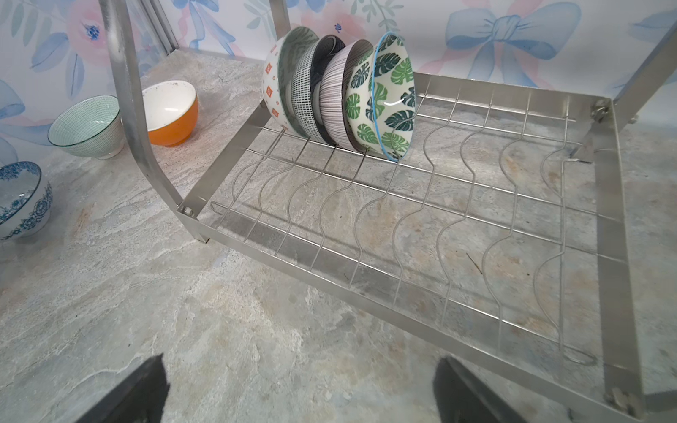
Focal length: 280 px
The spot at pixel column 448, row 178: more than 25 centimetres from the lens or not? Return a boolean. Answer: true
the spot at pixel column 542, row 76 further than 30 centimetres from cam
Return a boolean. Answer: true
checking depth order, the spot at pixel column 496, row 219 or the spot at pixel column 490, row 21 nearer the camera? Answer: spot at pixel column 496, row 219
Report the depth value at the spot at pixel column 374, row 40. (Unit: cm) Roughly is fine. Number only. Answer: 48
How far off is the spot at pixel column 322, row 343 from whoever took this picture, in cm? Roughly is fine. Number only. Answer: 27
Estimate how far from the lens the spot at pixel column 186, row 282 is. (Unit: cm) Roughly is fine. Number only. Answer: 30
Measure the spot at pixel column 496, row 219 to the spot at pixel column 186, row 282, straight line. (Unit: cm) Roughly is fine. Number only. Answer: 35
